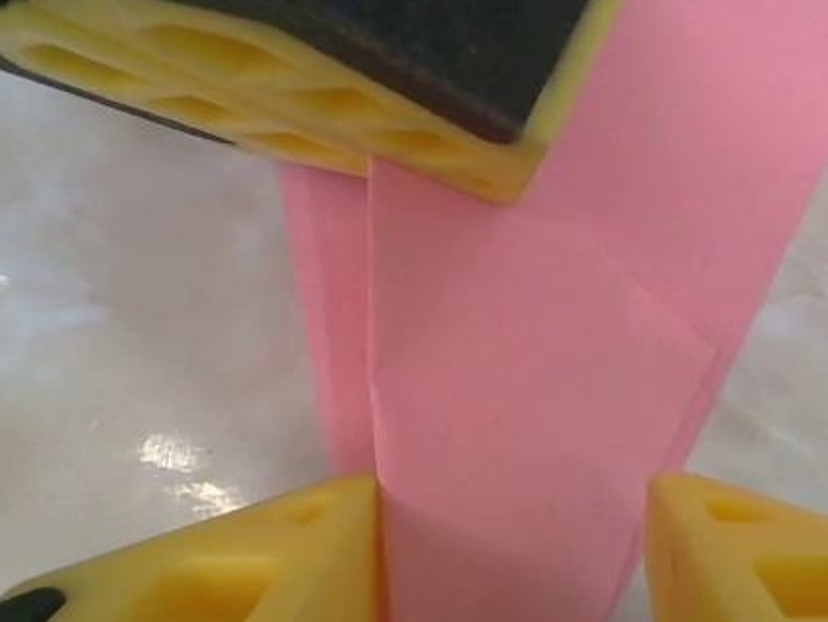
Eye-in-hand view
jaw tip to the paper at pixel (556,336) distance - 37 mm
